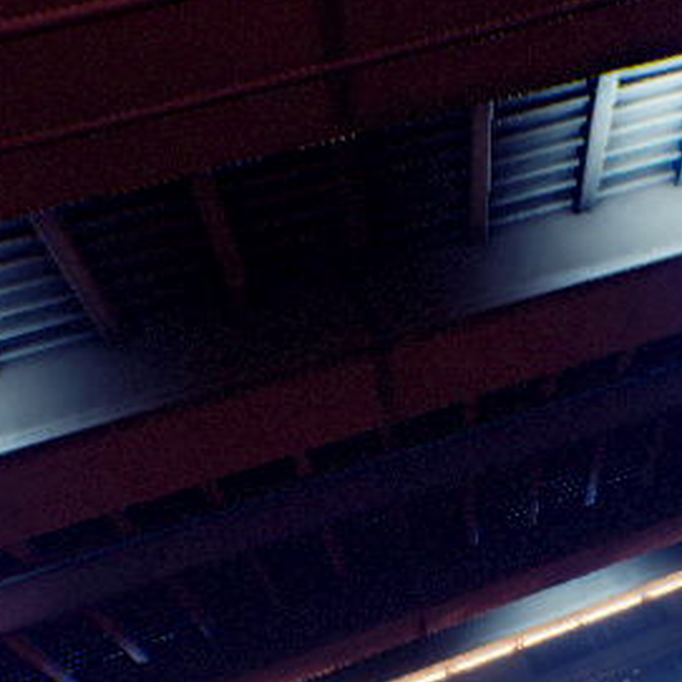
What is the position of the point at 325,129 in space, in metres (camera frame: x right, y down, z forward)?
(-0.07, -2.02, 8.70)

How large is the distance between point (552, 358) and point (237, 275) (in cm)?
507

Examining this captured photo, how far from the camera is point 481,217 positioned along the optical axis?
11961 millimetres

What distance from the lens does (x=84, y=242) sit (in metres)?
11.0

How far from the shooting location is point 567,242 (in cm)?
1215

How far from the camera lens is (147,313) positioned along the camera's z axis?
478 inches

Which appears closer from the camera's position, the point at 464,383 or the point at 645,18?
the point at 645,18

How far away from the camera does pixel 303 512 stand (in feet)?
60.7

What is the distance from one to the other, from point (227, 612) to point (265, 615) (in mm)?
947

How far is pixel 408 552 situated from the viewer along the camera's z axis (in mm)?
20235

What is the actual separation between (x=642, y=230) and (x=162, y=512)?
10.4 meters

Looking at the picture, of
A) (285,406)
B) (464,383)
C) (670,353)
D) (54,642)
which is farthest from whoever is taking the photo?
(54,642)

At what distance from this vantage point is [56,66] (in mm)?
7646

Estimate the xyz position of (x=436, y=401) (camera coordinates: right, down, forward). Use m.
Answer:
(1.56, 1.00, 12.92)

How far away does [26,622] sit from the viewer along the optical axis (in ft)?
58.3

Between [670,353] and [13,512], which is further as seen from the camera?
[670,353]

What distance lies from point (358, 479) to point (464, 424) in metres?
3.45

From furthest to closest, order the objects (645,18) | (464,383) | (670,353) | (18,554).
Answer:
(670,353), (18,554), (464,383), (645,18)

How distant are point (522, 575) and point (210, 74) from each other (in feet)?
52.9

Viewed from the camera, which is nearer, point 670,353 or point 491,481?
point 670,353

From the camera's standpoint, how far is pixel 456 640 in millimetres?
24643

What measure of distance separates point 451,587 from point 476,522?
6.10 feet

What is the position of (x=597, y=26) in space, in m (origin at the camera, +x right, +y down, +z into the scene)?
(2.67, -3.15, 8.59)
